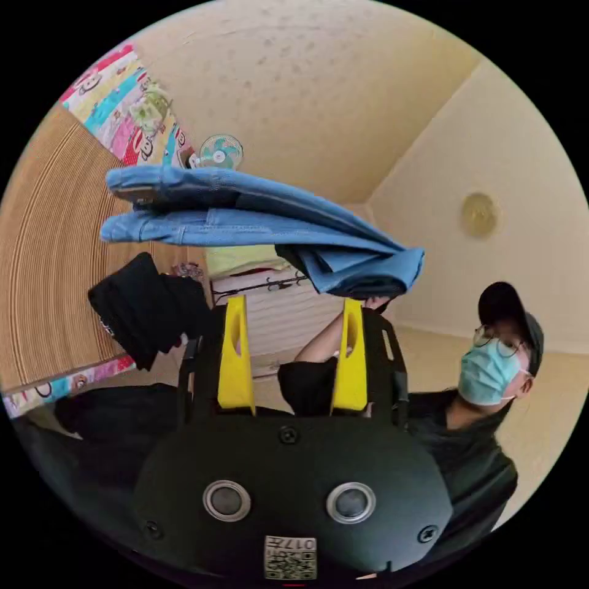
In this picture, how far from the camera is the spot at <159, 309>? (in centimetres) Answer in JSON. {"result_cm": 51.5}
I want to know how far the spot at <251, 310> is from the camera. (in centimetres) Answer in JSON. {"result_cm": 234.6}
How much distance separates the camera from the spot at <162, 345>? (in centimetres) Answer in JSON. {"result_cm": 53.5}
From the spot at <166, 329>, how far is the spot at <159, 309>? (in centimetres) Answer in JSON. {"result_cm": 8.5}
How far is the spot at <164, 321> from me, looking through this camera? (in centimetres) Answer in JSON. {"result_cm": 53.7}
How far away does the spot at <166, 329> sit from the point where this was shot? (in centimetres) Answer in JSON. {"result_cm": 54.6}
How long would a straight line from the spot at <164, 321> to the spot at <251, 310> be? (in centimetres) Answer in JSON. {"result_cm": 181.5}
